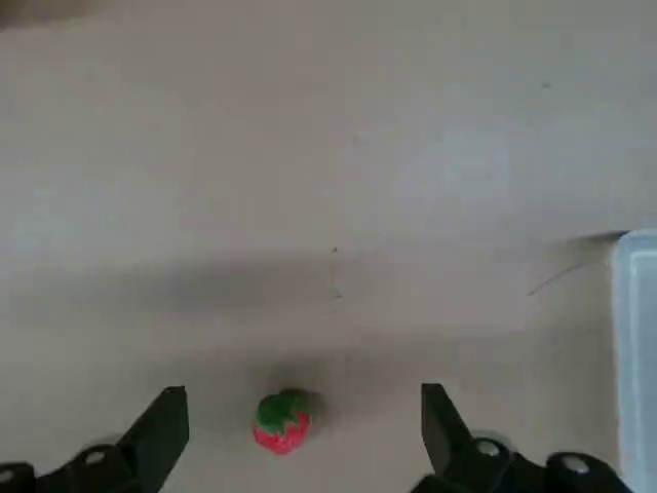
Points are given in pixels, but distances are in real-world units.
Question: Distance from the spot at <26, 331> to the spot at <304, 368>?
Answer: 18.0 cm

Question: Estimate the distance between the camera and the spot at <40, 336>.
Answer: 25.2 cm

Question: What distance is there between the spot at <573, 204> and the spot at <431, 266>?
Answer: 9.1 cm

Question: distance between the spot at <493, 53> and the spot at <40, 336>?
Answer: 32.9 cm

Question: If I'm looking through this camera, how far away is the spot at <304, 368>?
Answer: 24.6 cm

